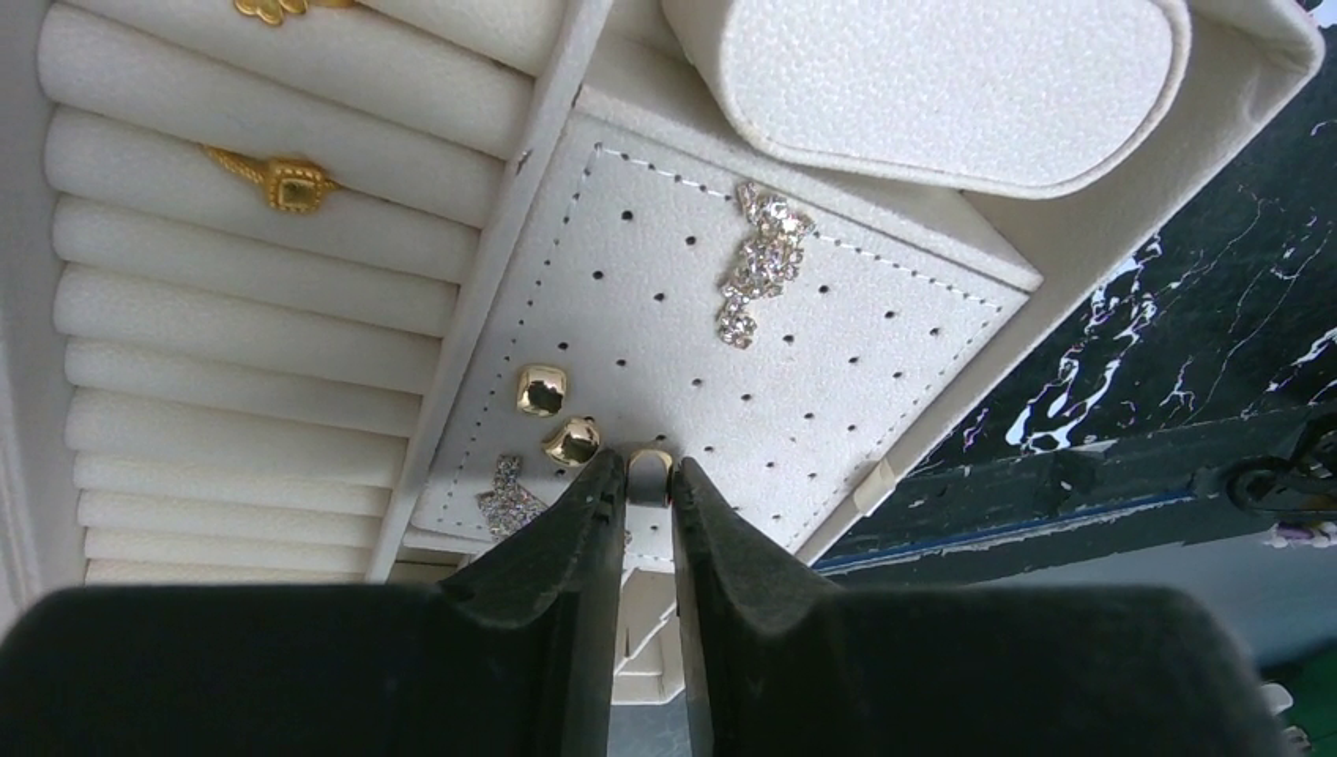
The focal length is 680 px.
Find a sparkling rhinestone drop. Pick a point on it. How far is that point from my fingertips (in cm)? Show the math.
Where the fingertips would meet: at (645, 466), depth: about 14.9 cm
Sparkling rhinestone drop: at (757, 261), depth: about 11.6 cm
Forward = object depth - fingertip depth = 11.6 - 14.9 = -3.3 cm
Right of the fingertips: about 2.0 cm
Down from the fingertips: about -3.9 cm
Straight-line distance = sqrt(forward^2 + right^2 + down^2) = sqrt((-3.3)^2 + 2.0^2 + (-3.9)^2) = 5.5 cm
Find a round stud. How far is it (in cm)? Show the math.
Pixel: (571, 437)
Opposite edges: (557, 462), (594, 422)
Span in pixels = sqrt((594 - 557)^2 + (462 - 422)^2) = 54 px
True span: about 1.1 cm
Distance = focal length * true span / span in pixels = 680 * 1.1 / 54 = 13.9 cm
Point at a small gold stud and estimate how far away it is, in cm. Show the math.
Pixel: (650, 461)
Opposite edges: (646, 505), (652, 448)
Span in pixels = sqrt((652 - 646)^2 + (505 - 448)^2) = 57 px
True span: about 1.2 cm
Distance = focal length * true span / span in pixels = 680 * 1.2 / 57 = 14.3 cm
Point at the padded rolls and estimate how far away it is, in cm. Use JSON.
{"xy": [237, 316], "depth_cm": 11.5}
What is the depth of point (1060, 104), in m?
0.10
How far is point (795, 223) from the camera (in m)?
0.11
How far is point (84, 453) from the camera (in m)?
0.13
